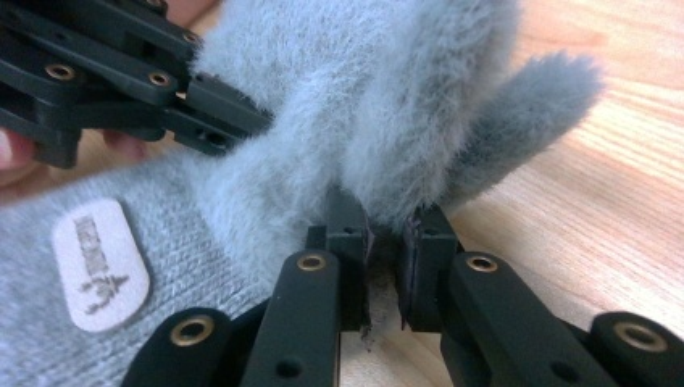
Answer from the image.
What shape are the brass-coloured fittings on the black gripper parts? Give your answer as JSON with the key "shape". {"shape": "round"}
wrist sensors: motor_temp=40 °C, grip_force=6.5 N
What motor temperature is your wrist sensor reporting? 40 °C
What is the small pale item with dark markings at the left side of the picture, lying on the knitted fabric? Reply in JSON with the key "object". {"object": "label or patch"}
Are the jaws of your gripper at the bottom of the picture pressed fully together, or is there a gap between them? There is a gap between the jaws.
Need depth of the spot at pixel (141, 42) from the camera. 13 cm.
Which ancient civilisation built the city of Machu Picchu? Machu Picchu was built by the Inca civilisation.
